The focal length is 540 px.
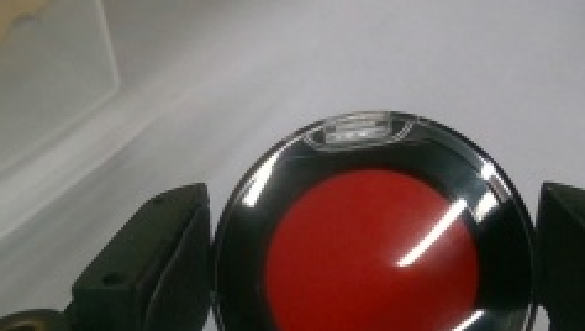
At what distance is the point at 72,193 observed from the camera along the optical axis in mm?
190

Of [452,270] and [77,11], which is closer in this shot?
[452,270]

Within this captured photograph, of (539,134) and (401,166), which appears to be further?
(539,134)

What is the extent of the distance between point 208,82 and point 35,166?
7.3cm

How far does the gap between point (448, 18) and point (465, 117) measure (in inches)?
2.51

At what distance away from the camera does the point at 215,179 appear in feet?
0.650

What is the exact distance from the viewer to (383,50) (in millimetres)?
246

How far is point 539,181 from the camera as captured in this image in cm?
21.0

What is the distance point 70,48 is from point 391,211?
0.189 metres

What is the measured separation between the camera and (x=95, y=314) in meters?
0.067

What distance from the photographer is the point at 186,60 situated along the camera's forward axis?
232 millimetres

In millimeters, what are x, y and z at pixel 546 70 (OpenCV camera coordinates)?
(120, -45, 248)

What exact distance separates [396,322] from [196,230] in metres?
0.035

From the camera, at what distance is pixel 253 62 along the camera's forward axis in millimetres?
234

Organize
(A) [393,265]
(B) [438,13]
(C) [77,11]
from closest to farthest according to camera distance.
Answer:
1. (A) [393,265]
2. (C) [77,11]
3. (B) [438,13]

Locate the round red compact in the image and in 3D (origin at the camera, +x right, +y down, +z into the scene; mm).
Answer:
(371, 272), at (12, 17, 83)

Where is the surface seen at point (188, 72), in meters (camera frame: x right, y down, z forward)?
(-0.043, -0.038, 0.228)

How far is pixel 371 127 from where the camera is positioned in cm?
8.9
